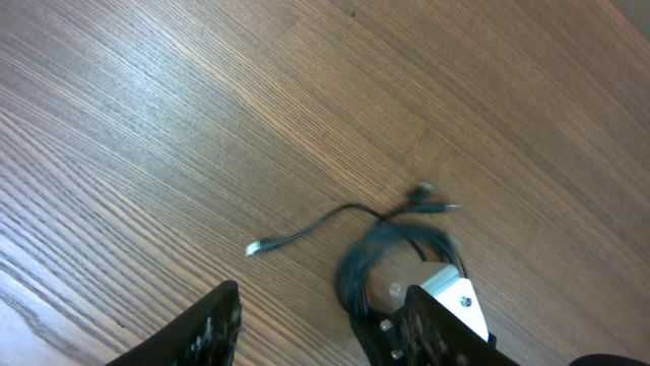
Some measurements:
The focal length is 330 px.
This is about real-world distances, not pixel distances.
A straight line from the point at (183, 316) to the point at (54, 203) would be 0.263 m long.
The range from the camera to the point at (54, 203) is 0.258 m.
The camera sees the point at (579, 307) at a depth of 0.368 m.
